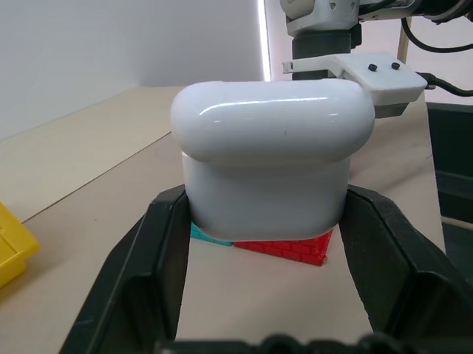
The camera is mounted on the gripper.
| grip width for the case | 4.7 cm |
